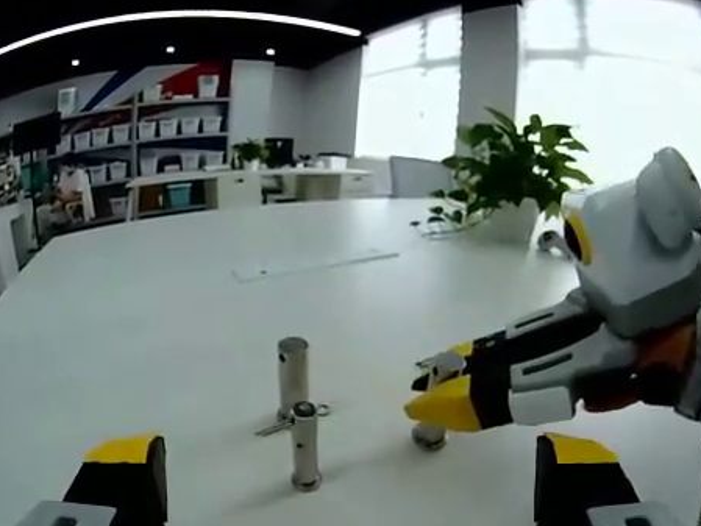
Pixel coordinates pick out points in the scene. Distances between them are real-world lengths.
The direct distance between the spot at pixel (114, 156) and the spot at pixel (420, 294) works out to 513.2 cm.
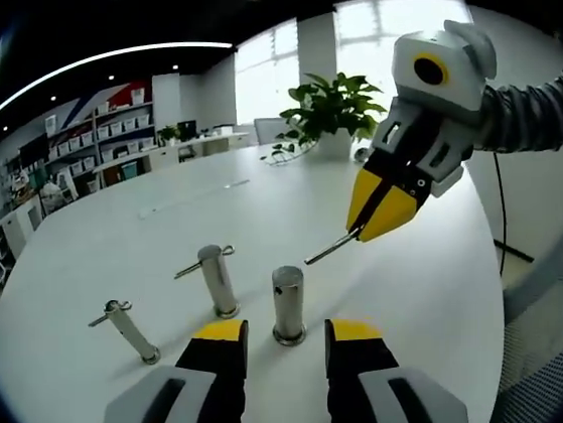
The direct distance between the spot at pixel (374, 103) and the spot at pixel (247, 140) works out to 294.8 cm.
